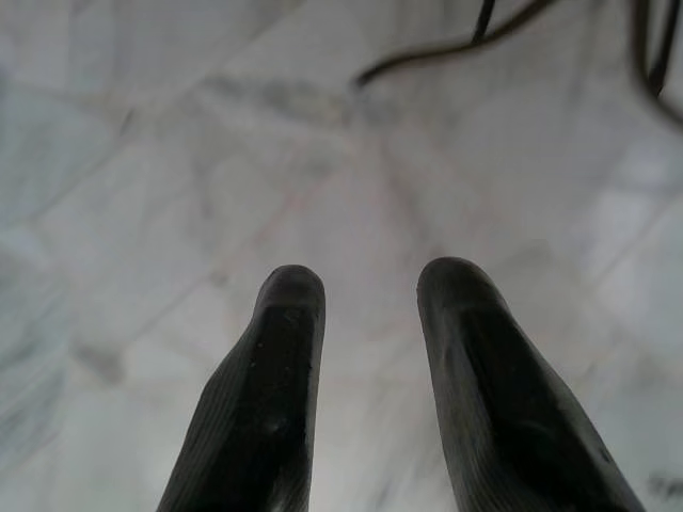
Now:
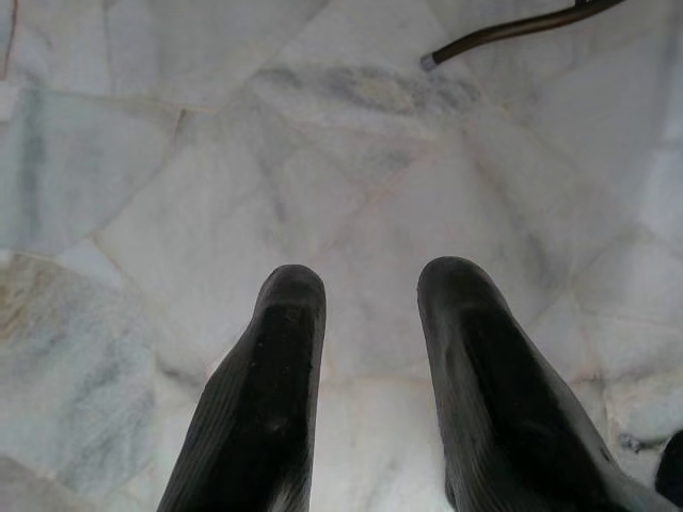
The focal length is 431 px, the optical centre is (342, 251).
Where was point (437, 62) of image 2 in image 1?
[364, 84]
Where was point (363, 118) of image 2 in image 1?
[293, 130]
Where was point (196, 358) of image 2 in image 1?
[110, 342]
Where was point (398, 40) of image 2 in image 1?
[333, 62]
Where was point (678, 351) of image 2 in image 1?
[559, 363]
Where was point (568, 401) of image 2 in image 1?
on the gripper
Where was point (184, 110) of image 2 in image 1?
[131, 110]
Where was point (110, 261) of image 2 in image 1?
[42, 245]
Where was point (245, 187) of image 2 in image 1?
[178, 184]
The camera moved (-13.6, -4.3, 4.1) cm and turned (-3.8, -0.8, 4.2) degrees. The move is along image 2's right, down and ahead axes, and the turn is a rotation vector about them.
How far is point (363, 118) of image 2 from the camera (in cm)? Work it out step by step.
In image 1: (293, 130)
Lens distortion: small
Corrected for the turn = (293, 130) rotated by (3.8, 0.8, -4.2) degrees = (288, 103)
Parallax in x = 288 − 363 = -75 px
Pixels from centre = 288 − 342 = -54 px
Depth = (focal length × move right − pixels from centre × move ahead) ÷ parallax = (431 × (-13.6) − (-54) × 4.1) ÷ (-75) = (-5861.6 − (-221.4)) ÷ (-75) = -5640.2 ÷ (-75) = 75.2 cm
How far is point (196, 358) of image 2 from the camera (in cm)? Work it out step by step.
In image 1: (110, 342)
Lens distortion: small
Corrected for the turn = (110, 342) rotated by (3.8, 0.8, -4.2) degrees = (127, 328)
Parallax in x = 127 − 196 = -69 px
Pixels from centre = 127 − 342 = -215 px
Depth = (focal length × move right − pixels from centre × move ahead) ÷ parallax = (431 × (-13.6) − (-215) × 4.1) ÷ (-69) = (-5861.6 − (-881.5)) ÷ (-69) = -4980.1 ÷ (-69) = 72.2 cm
